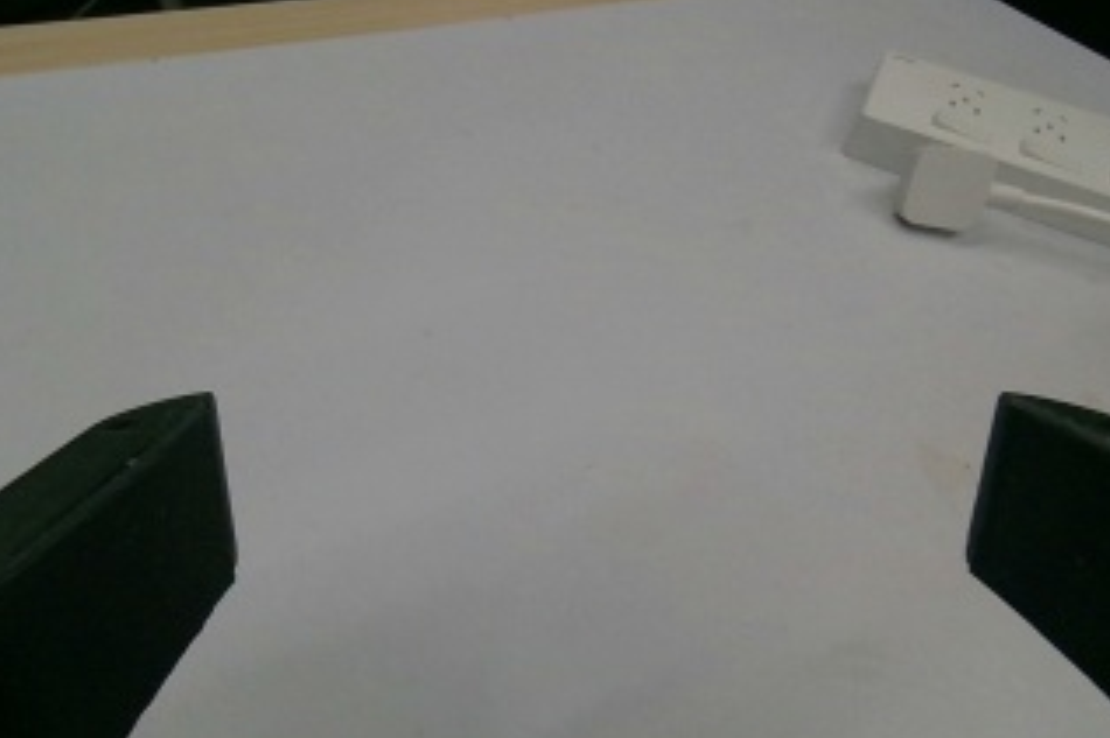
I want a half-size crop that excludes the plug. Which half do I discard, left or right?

right

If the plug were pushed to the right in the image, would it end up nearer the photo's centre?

no

